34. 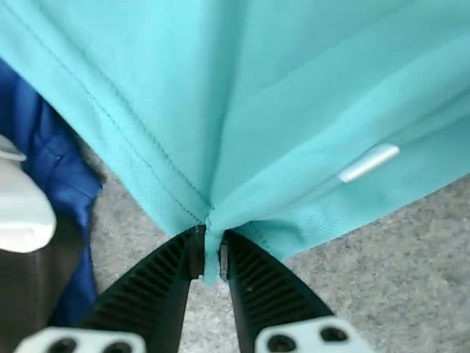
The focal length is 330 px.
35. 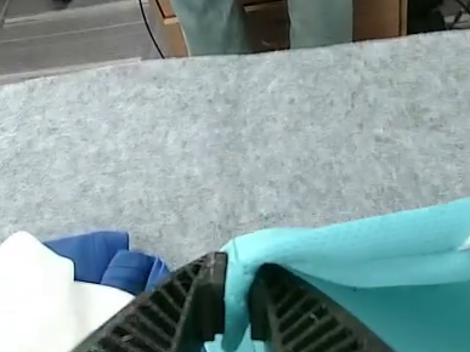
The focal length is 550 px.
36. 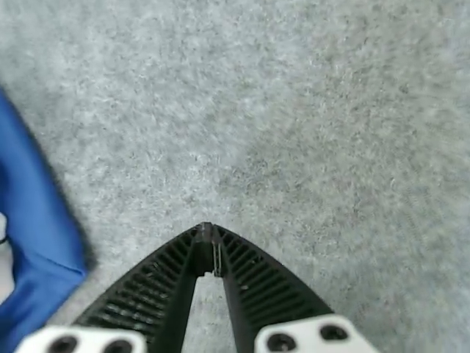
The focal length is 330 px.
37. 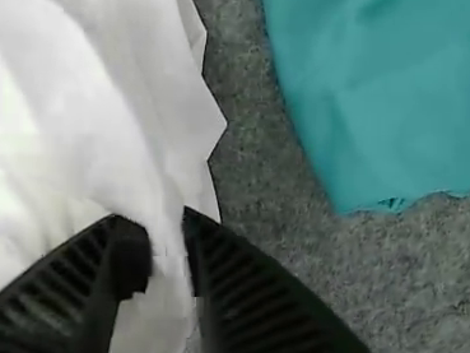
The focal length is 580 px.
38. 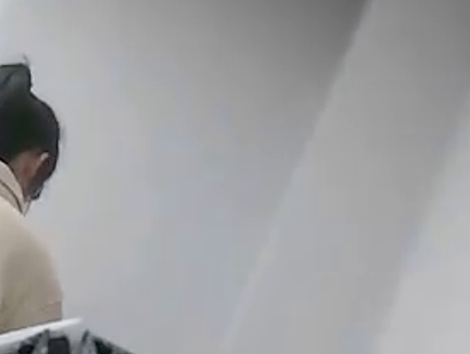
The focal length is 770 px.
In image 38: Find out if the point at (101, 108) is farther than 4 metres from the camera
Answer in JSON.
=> {"estimate": false}
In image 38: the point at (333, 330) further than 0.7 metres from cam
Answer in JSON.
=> {"estimate": true}
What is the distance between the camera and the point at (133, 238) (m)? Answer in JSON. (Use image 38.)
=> {"estimate_m": 1.923}
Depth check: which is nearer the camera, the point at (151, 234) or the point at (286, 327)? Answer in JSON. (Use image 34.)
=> {"estimate": "point at (286, 327)"}
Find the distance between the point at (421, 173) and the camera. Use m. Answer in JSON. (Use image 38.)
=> {"estimate_m": 1.862}
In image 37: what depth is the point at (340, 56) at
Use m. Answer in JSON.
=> {"estimate_m": 0.187}
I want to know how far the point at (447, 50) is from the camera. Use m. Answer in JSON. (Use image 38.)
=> {"estimate_m": 1.980}
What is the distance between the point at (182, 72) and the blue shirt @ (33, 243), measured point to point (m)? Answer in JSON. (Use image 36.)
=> {"estimate_m": 0.096}
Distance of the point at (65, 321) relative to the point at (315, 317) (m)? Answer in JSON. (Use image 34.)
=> {"estimate_m": 0.111}
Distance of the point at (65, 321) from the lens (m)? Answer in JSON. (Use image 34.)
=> {"estimate_m": 0.141}
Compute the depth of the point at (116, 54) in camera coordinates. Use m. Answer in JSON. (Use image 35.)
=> {"estimate_m": 1.464}
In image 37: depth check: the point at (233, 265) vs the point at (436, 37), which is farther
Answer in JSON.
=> {"estimate": "point at (436, 37)"}
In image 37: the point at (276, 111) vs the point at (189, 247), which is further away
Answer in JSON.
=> {"estimate": "point at (276, 111)"}
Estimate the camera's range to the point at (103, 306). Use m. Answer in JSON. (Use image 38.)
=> {"estimate_m": 1.859}
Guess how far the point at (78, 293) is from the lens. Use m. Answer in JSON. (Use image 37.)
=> {"estimate_m": 0.100}
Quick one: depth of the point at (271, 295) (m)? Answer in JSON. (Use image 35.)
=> {"estimate_m": 0.113}
